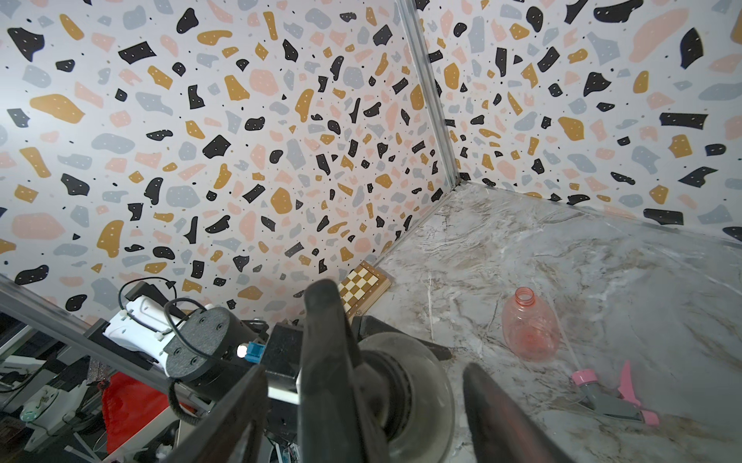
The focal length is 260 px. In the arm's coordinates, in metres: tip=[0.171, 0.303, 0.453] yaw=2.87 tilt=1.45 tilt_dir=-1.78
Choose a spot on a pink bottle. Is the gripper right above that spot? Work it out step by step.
Pink bottle: at (529, 319)
Spot straight below the gripper: (367, 378)
Error right in the picture ~ 0.126 m
Error up in the picture ~ 0.219 m
Picture right, in the arm's axes = (cos(yaw), sin(yaw)) = (cos(2.87), sin(2.87)) = (-0.963, 0.268)
Picture up, in the arm's axes = (-sin(yaw), cos(yaw)) = (-0.268, -0.963)
Move = error right * picture right + error up * picture up = 0.126 * (-0.963, 0.268) + 0.219 * (-0.268, -0.963) = (-0.180, -0.177) m
Target = tip + move = (0.171, 0.303) + (-0.180, -0.177) = (-0.009, 0.126) m
Distance to move = sqrt((-0.180)**2 + (-0.177)**2) = 0.252 m
Lined up (within 0.02 m)? 0.252 >= 0.02, so no
